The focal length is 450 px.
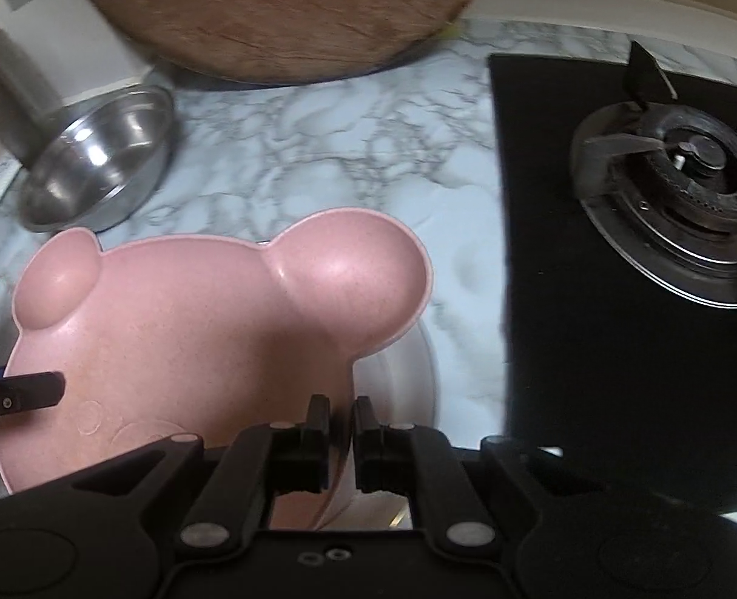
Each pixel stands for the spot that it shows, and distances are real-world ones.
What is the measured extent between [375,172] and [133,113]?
27.3 cm

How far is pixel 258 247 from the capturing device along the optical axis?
0.617ft

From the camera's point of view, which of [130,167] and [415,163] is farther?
[130,167]

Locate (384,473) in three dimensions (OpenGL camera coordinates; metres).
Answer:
(0.004, -0.039, -0.097)

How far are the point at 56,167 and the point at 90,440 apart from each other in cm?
35.8

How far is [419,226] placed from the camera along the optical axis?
1.006ft

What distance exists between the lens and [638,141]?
9.31 inches

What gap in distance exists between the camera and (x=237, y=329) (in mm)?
188

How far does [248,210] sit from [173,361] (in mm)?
179

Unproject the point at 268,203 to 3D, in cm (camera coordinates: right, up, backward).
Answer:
(-7.7, 7.5, -34.1)

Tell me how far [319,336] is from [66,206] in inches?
14.70

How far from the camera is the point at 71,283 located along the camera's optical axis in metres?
0.197

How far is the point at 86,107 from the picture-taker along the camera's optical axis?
420mm

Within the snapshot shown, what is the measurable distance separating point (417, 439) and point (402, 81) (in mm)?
383

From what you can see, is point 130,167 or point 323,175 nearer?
point 323,175

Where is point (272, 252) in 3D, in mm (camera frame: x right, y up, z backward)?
(-40, 20, -186)

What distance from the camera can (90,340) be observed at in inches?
7.61

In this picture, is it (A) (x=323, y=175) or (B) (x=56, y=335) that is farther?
(A) (x=323, y=175)

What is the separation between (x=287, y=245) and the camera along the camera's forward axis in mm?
185

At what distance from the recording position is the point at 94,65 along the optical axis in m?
0.381

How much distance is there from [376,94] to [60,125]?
372 millimetres

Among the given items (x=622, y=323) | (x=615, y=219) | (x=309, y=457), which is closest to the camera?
(x=309, y=457)

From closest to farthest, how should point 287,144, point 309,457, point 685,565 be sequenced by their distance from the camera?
point 685,565 → point 309,457 → point 287,144
